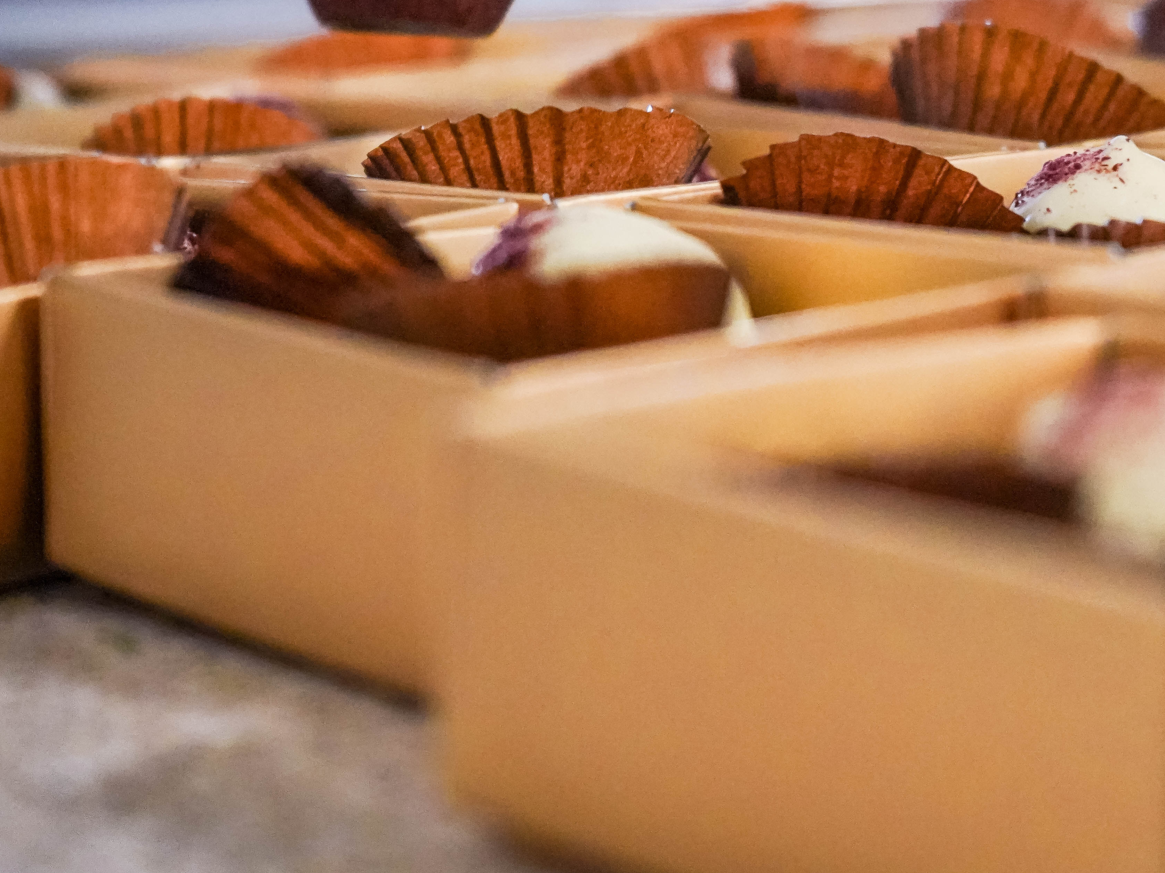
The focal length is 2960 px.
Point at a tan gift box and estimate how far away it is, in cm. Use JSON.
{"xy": [354, 424], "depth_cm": 28.3}
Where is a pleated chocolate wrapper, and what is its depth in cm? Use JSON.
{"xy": [544, 309], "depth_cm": 29.7}
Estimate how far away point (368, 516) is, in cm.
28.3
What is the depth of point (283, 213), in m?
0.317
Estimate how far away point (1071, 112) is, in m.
0.448
